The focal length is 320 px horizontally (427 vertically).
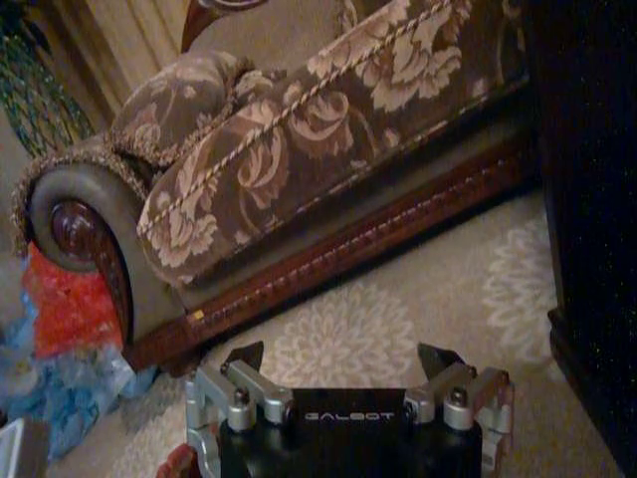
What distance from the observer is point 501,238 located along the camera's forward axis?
0.818 metres

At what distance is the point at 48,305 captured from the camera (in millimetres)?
1137

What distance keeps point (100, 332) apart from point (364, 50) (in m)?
1.072

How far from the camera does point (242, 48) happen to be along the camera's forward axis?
1.544m

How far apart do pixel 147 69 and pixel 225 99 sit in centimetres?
167.1

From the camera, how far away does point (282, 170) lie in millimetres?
740

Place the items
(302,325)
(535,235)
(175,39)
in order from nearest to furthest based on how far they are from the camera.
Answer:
(535,235)
(302,325)
(175,39)

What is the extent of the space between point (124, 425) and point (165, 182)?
666 mm

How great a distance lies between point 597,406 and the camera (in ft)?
1.465

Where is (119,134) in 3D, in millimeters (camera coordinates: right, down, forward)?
(-554, -226, 883)

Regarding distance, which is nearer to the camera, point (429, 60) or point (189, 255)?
point (429, 60)

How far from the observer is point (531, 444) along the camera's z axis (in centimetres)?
48.9

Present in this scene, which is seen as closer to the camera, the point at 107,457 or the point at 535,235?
the point at 535,235

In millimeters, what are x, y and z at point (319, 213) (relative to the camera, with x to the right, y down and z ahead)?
(-4, -62, 859)

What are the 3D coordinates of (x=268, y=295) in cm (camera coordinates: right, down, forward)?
(-15.6, 11.1, 95.0)

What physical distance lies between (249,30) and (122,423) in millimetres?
1352

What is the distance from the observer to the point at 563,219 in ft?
1.414

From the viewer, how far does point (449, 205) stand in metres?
0.818

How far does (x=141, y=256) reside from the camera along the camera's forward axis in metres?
0.913

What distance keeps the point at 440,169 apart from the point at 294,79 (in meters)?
0.394

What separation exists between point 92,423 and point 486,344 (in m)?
1.303

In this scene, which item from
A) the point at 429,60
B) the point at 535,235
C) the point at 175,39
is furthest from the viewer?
the point at 175,39

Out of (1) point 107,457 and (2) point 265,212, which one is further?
(1) point 107,457
